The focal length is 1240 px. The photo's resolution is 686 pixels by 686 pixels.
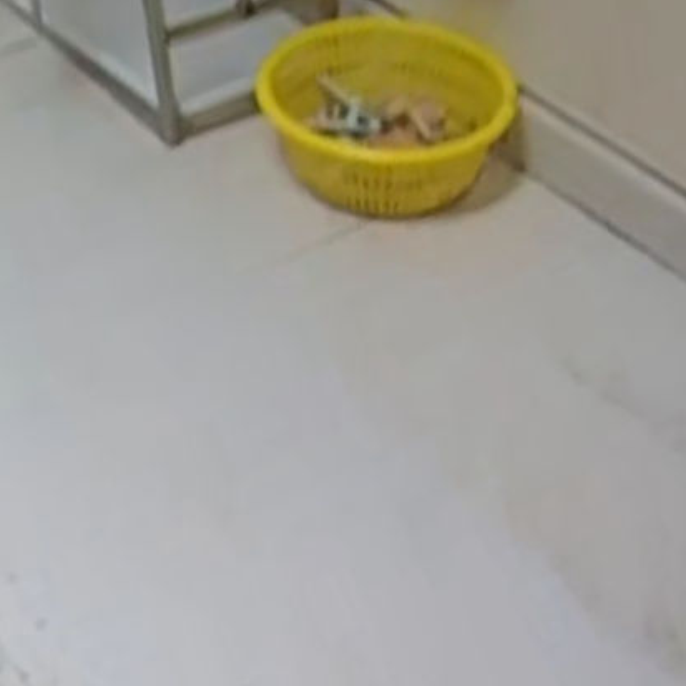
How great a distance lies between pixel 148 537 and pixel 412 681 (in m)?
0.169

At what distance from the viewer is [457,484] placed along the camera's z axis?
0.705 meters

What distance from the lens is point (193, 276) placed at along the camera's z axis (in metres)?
0.853

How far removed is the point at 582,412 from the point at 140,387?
27.0cm

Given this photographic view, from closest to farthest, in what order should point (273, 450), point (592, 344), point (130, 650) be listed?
point (130, 650)
point (273, 450)
point (592, 344)

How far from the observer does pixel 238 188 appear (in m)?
0.929

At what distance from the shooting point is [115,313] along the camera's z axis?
32.74 inches

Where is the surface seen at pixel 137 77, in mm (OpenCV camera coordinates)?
(-159, -205, 1003)

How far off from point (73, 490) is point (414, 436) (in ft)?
0.642

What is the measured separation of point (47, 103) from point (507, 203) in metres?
0.363

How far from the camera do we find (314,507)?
69.4 cm

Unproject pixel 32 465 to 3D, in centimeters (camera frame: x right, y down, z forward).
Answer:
(-17.8, 7.2, 72.9)

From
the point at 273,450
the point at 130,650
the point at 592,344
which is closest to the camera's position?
the point at 130,650

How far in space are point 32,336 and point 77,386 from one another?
0.190 feet

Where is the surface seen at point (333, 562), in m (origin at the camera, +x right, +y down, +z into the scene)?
(-0.005, 0.119, 0.667)

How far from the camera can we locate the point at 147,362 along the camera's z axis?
78.9cm

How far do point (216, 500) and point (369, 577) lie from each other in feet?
0.328

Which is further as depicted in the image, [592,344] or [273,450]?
[592,344]

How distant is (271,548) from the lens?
67.2 cm

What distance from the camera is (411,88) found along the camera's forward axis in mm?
996

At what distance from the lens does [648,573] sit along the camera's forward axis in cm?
66.4
